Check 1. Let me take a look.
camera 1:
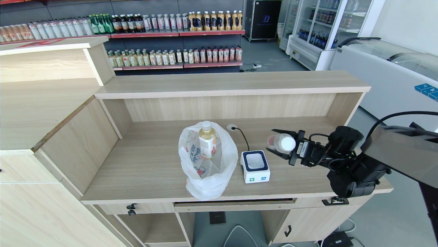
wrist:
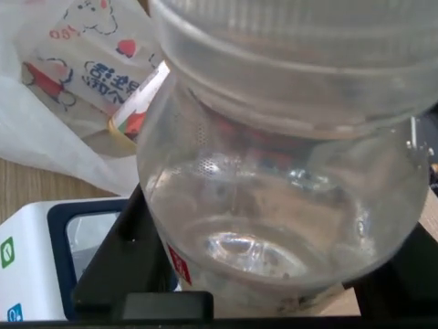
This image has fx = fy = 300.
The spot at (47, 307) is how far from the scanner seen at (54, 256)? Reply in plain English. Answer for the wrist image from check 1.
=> Roughly 30 millimeters in a straight line.
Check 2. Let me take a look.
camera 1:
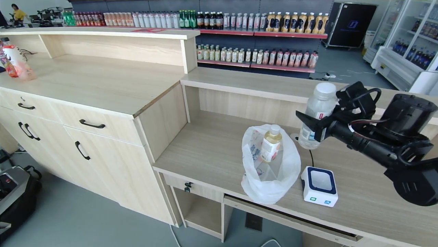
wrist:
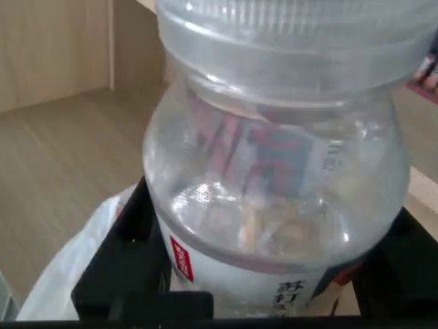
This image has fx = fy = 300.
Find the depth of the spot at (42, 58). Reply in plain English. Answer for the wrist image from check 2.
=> It's about 554 millimeters away.
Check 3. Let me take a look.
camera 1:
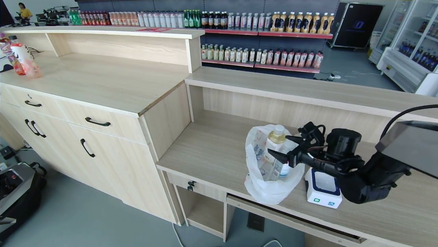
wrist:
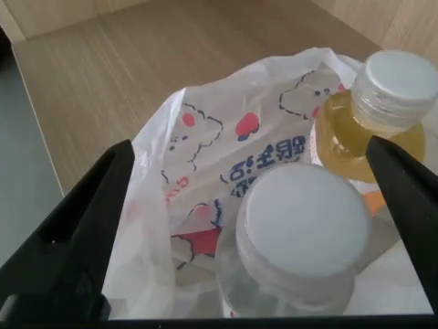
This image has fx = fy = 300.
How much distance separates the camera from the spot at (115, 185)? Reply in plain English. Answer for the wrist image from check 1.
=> The camera is 280 millimeters from the spot at (115, 185).
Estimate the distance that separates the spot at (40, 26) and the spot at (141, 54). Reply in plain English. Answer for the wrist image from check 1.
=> Just about 125 millimeters.
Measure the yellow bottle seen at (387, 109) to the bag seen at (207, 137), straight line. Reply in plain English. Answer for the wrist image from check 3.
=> I'd say 137 millimeters.
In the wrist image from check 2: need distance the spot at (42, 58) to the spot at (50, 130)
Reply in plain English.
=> About 133 millimeters apart.
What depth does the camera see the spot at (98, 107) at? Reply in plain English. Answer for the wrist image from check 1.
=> The spot at (98, 107) sits about 380 millimeters away.
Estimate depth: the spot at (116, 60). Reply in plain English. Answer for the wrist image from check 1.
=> It's 394 millimeters away.
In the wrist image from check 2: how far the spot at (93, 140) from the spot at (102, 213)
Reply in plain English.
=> Looks like 283 millimeters.
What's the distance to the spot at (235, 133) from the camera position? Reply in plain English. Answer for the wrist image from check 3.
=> Approximately 259 millimeters.
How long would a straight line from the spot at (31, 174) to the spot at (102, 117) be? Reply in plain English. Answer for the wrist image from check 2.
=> The distance is about 185 millimeters.
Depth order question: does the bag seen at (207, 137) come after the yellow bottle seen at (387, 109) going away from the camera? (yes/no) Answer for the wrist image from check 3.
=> Yes.
